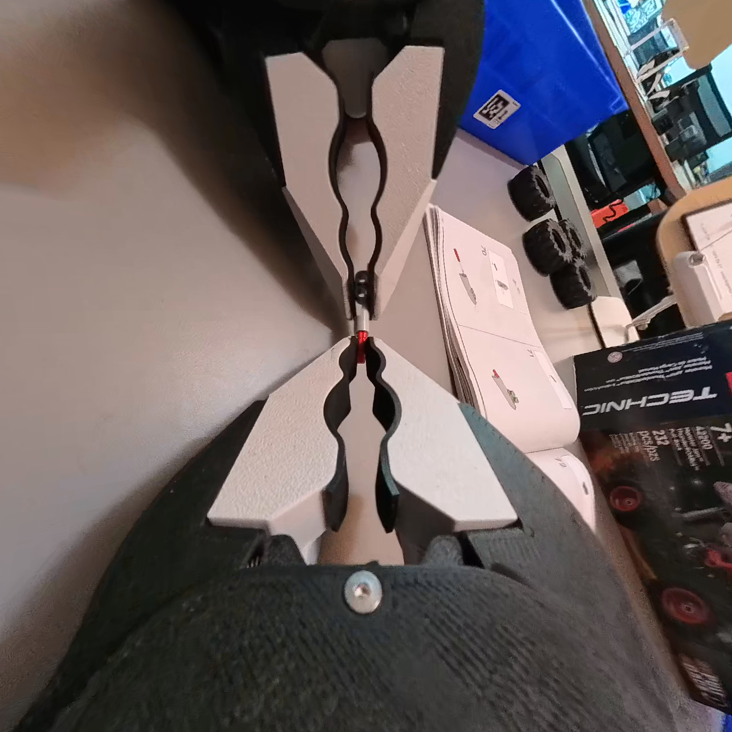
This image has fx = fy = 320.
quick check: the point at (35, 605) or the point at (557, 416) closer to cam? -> The point at (35, 605).
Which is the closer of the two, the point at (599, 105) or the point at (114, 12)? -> The point at (114, 12).
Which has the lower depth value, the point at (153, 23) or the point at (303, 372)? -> The point at (303, 372).
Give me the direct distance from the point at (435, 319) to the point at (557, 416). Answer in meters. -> About 0.124 m.
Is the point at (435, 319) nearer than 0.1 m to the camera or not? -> No.
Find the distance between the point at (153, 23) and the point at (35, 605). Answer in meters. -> About 0.241 m.
